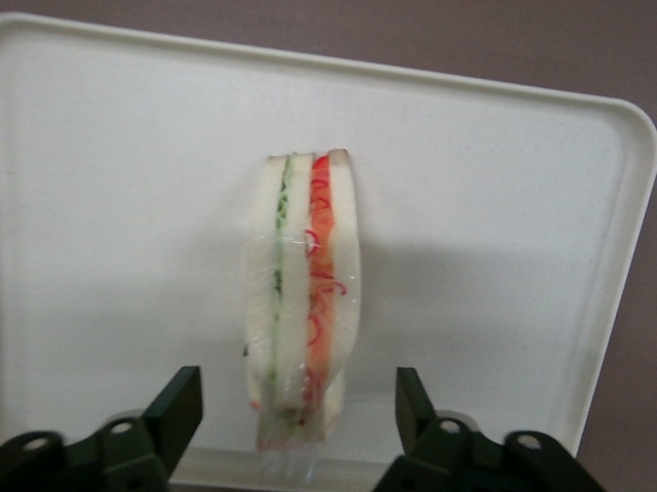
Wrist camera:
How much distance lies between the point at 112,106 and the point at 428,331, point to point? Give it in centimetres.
22.8
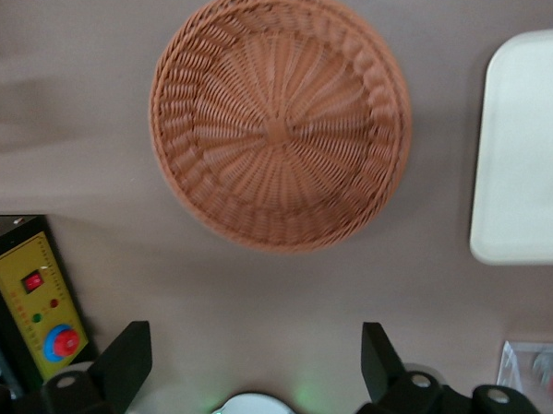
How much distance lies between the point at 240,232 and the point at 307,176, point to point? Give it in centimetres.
11.2
